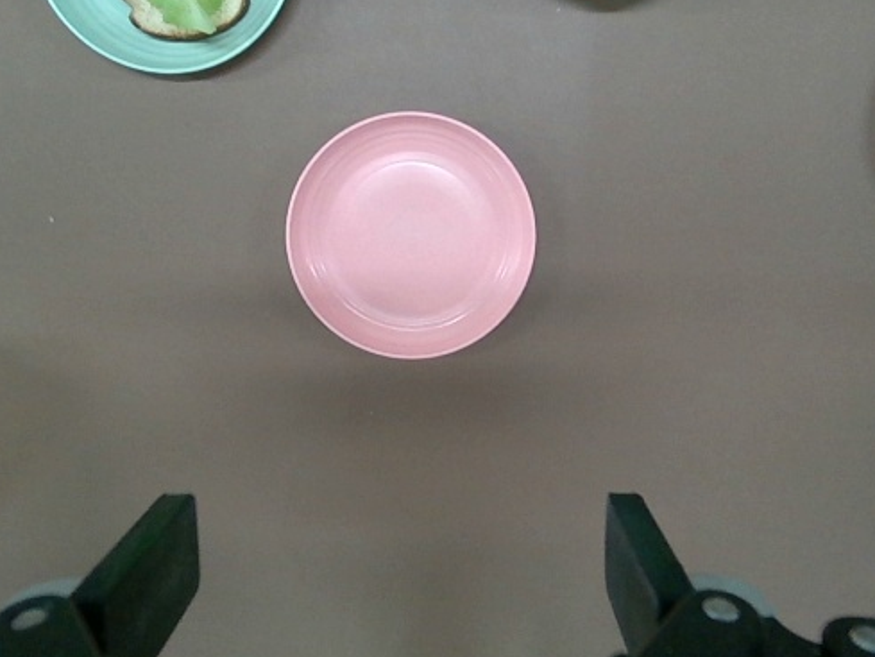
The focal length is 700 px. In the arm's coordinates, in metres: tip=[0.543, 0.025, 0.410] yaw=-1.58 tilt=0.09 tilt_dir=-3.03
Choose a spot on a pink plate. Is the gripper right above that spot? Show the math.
Pink plate: at (412, 235)
Going straight down, the gripper lands at: (429, 232)
Gap right in the image ≈ -0.014 m
Gap up in the image ≈ -0.003 m
Image right, in the arm's axes = (cos(yaw), sin(yaw)) = (cos(-1.58), sin(-1.58)) = (-0.009, -1.000)
Image up, in the arm's axes = (-sin(yaw), cos(yaw)) = (1.000, -0.009)
Move = gap right × image right + gap up × image up = -0.014 × (-0.009, -1.000) + (-0.003) × (1.000, -0.009) = (-0.003, 0.014) m
Target = tip + move = (0.543, 0.025) + (-0.003, 0.014) = (0.540, 0.039) m
Length of the move = √((-0.003)² + 0.014²) = 0.014 m
Lined up (within 0.02 m)? 0.014 < 0.02, so yes
